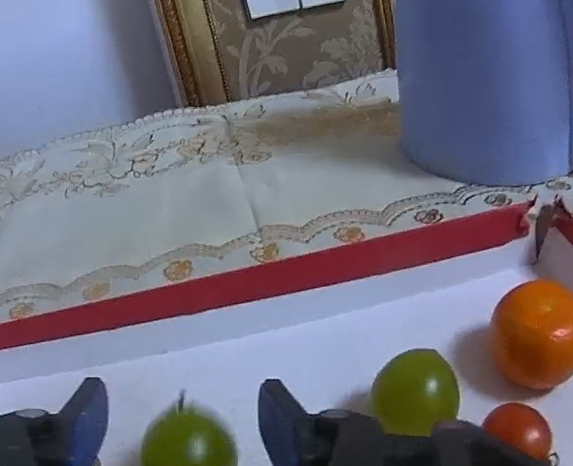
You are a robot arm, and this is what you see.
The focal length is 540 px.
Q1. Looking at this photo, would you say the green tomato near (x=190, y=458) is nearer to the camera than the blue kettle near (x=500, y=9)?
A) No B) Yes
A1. B

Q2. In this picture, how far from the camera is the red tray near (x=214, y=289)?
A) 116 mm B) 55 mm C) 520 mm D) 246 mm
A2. D

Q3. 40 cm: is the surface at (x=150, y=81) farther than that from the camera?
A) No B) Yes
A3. B

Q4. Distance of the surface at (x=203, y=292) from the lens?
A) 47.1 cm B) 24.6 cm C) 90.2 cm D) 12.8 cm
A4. B

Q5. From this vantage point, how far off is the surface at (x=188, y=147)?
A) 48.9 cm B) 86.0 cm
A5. A

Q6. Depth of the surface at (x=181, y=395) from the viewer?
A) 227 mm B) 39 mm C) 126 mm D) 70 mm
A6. A

